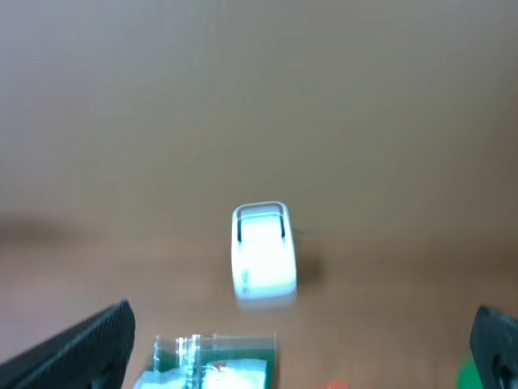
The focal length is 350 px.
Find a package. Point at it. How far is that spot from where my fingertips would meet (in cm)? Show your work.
Where the fingertips would meet: at (302, 322), depth ≈ 9.5 cm
Package: at (218, 361), depth ≈ 36.8 cm
Ahead = object depth - fingertip depth = 36.8 - 9.5 = 27.3 cm
Right of the fingertips ≈ -8.9 cm
Down from the fingertips ≈ 14.3 cm
Total distance = √(ahead² + right² + down²) = √(27.3² + (-8.9)² + 14.3²) = 32.1 cm
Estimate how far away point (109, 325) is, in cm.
8.3
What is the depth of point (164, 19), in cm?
55.4
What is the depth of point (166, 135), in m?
0.626
